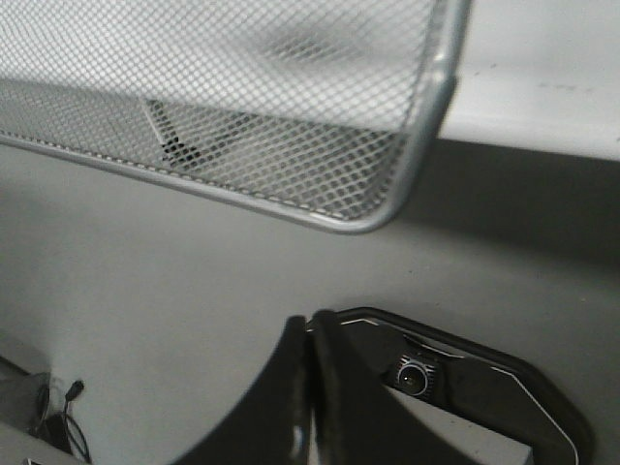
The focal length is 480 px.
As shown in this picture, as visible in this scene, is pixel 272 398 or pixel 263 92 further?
pixel 263 92

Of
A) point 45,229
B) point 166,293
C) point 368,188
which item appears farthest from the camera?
point 45,229

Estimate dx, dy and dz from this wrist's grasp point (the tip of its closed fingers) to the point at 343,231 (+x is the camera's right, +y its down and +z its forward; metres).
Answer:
(0.008, -0.029, 0.027)

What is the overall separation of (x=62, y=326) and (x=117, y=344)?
0.756 ft

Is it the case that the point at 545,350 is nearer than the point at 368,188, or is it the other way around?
the point at 368,188

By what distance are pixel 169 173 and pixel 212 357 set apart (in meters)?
1.021

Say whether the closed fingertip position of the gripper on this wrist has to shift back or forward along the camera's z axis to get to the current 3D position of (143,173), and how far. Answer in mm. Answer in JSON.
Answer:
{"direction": "forward", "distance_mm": 77}

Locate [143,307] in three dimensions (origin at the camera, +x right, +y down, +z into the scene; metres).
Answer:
(-0.425, 0.225, 1.249)

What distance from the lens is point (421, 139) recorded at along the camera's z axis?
120 mm

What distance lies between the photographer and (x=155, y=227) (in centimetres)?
125.1

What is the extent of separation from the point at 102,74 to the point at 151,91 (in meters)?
0.052

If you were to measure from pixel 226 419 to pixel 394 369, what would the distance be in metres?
0.808

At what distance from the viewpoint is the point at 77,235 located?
4.556ft

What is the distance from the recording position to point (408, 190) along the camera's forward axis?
0.130 m

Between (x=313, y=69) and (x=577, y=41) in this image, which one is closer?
(x=577, y=41)

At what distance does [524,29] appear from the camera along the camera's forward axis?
216mm

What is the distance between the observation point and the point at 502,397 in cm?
75.7

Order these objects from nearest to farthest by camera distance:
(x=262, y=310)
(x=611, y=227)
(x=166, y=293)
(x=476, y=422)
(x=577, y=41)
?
(x=577, y=41) → (x=476, y=422) → (x=611, y=227) → (x=262, y=310) → (x=166, y=293)

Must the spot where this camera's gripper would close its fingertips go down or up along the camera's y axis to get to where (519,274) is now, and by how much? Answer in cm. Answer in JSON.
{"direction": "down", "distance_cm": 6.3}

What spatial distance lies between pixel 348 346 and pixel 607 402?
87.1 cm

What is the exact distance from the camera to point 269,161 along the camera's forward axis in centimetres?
19.5

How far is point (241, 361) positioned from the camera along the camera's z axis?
3.605 feet

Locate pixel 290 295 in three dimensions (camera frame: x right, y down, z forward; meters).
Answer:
(-0.037, 0.165, 1.052)

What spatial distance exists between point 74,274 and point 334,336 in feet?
4.779

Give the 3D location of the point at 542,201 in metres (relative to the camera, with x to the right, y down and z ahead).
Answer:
(0.418, -0.034, 0.855)

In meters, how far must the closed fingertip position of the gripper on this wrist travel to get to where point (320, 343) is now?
0.022

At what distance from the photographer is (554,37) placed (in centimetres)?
21.0
